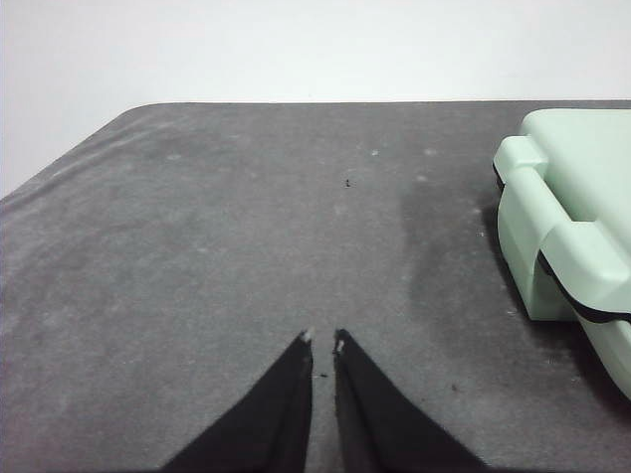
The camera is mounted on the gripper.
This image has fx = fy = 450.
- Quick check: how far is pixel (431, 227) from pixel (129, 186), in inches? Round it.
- 12 inches
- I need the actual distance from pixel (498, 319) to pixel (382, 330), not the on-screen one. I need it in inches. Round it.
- 3 inches
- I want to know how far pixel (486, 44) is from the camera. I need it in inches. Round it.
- 25 inches
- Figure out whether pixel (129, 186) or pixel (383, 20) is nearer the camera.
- pixel (129, 186)
